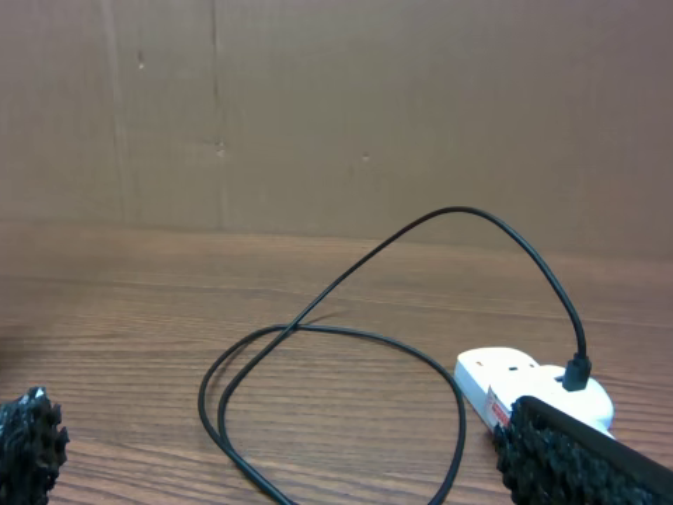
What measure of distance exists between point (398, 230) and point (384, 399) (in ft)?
1.010

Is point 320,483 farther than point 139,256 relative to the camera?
No

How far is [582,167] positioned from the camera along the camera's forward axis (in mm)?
588

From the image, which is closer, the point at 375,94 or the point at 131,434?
the point at 131,434

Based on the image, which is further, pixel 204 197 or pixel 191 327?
pixel 204 197

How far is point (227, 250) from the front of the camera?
582mm

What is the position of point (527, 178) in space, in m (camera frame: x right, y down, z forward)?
(0.238, -0.092, 0.596)

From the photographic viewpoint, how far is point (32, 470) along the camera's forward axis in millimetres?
78

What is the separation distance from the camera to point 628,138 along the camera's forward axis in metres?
0.571

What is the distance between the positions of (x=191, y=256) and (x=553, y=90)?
47.5 cm

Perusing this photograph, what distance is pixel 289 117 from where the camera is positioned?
1.882ft

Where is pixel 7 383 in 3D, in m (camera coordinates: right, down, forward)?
(-0.265, 0.106, 0.339)

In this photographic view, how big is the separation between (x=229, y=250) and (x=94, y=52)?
0.306 meters

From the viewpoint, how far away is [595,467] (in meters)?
0.073

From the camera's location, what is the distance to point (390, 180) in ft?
1.976

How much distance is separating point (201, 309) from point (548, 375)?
31.3 centimetres

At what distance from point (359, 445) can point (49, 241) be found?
0.501m

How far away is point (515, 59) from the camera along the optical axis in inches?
21.27

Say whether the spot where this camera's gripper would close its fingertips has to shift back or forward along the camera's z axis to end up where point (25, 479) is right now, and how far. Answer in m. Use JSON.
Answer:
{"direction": "back", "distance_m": 0.018}

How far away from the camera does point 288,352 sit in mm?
402

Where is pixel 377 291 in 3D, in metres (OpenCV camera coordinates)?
(0.044, 0.042, 0.510)

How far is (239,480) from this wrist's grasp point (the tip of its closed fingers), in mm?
225

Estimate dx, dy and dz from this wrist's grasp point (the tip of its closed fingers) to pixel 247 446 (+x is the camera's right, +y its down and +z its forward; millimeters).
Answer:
(-51, 99, 213)

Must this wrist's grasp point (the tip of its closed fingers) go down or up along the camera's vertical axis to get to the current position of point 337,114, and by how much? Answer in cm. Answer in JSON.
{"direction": "up", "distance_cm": 20.7}

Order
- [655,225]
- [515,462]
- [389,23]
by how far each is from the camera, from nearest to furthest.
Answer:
[515,462] → [389,23] → [655,225]

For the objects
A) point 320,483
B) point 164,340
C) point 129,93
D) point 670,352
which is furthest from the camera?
point 129,93

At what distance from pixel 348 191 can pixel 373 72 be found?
15.0 centimetres
